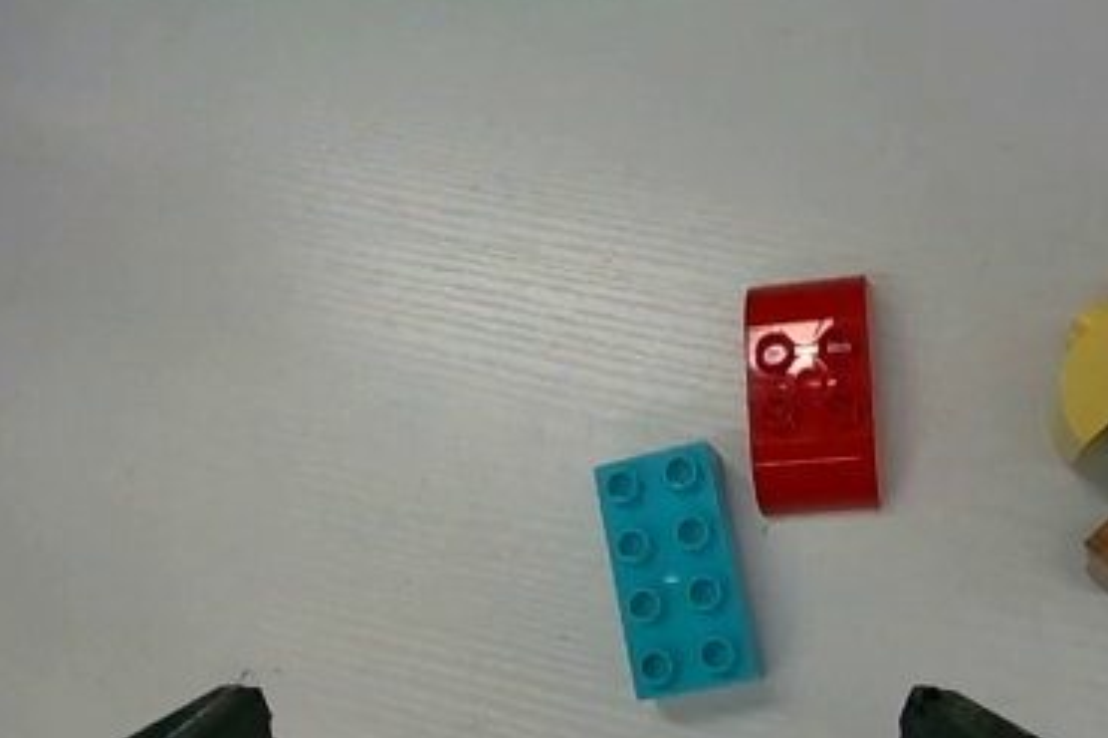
Q1. If the hand sits mid-frame, which side of it, left or right, has less room to spare because of the red brick located at column 813, row 392?
A1. Right

Q2. After applying np.flipud to the image, which would appear lower, the red brick located at column 813, row 392 or the cyan brick located at column 679, row 575?
A2. The red brick

